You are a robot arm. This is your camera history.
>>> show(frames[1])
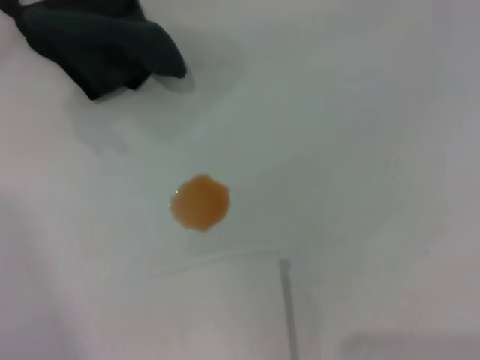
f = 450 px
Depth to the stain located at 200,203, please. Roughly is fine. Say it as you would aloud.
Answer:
Twelve inches.
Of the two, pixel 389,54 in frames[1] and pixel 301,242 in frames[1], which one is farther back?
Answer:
Pixel 389,54 in frames[1].
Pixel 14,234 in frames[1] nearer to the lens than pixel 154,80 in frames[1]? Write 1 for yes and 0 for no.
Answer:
1
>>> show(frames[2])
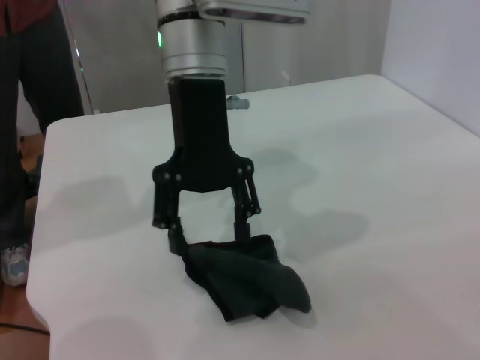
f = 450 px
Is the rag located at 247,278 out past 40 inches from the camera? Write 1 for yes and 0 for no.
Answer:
0
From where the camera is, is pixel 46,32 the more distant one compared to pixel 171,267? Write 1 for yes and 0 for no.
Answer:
1
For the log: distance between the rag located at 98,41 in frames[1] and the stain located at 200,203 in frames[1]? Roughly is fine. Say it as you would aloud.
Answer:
Five inches.
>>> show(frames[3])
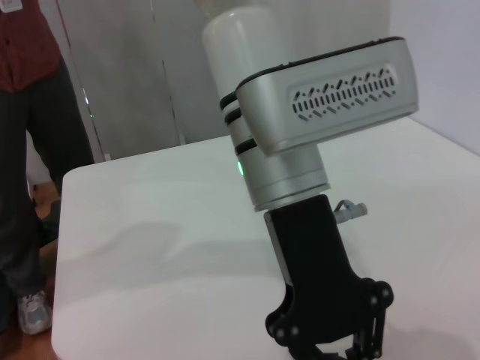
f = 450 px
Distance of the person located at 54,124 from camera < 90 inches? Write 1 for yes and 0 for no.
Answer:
1
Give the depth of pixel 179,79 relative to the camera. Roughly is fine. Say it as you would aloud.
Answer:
Seventy-one inches.
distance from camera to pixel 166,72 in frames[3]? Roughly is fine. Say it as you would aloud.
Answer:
Seventy inches.
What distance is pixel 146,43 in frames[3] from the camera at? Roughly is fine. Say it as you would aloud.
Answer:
Sixty-eight inches.
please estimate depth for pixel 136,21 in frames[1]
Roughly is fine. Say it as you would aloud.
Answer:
Thirteen inches.
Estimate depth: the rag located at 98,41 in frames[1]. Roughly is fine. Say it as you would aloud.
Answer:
Thirteen inches.
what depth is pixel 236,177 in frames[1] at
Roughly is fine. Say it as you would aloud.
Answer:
Thirteen inches.
